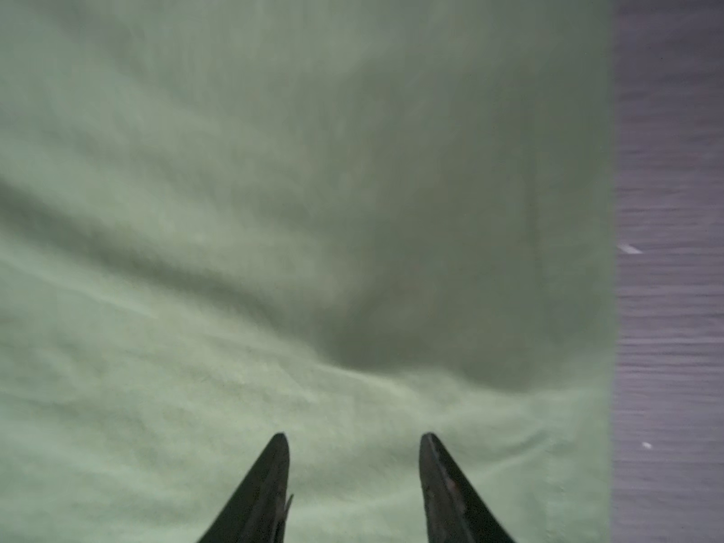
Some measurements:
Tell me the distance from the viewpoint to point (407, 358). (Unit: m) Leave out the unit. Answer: 0.119
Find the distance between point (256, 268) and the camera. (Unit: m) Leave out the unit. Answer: 0.110
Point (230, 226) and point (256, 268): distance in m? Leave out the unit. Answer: 0.016
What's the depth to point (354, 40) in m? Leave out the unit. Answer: 0.092
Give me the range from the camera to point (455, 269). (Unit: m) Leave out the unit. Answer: 0.109
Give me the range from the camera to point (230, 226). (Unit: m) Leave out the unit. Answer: 0.106
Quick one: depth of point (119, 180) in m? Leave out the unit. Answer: 0.103
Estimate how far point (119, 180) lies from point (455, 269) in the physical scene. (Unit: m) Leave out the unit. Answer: 0.119
